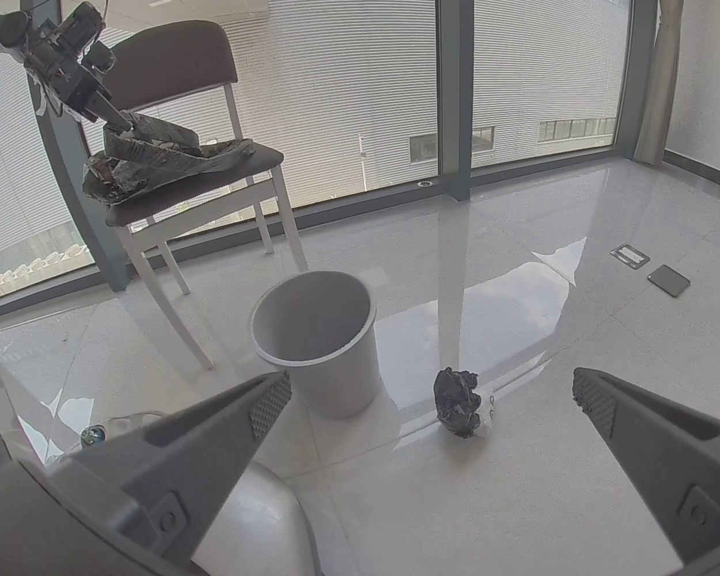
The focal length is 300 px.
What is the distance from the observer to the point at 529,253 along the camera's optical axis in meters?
0.892

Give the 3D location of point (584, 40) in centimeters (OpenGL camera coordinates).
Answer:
(119.7, 133.9, -95.8)

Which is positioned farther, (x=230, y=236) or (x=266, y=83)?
(x=230, y=236)

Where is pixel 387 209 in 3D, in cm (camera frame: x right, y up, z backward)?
(11.2, 33.3, -125.0)

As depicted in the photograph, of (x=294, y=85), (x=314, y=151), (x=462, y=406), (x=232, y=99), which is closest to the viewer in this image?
(x=462, y=406)

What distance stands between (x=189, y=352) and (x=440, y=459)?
2.281ft

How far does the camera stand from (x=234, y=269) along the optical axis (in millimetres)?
1075

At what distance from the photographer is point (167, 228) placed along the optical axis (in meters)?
0.547

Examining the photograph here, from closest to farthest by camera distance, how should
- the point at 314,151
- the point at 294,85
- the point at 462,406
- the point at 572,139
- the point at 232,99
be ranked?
the point at 462,406 → the point at 232,99 → the point at 294,85 → the point at 314,151 → the point at 572,139

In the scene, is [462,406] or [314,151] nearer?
[462,406]

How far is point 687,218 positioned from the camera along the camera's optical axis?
0.828m

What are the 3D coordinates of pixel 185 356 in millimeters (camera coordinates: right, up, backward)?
(-489, -201, -807)

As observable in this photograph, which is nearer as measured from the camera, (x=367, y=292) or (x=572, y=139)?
(x=367, y=292)

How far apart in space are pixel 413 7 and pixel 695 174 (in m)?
2.172

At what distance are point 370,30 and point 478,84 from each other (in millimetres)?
550

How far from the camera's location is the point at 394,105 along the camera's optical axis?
1.062 m

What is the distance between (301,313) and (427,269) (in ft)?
1.458

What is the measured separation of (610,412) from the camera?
6.7cm

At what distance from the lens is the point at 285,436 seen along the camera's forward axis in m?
0.614

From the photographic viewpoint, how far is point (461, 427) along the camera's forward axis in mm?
477

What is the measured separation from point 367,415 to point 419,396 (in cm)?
11.5

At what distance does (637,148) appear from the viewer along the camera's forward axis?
50.70 inches

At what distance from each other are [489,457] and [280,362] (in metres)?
0.408
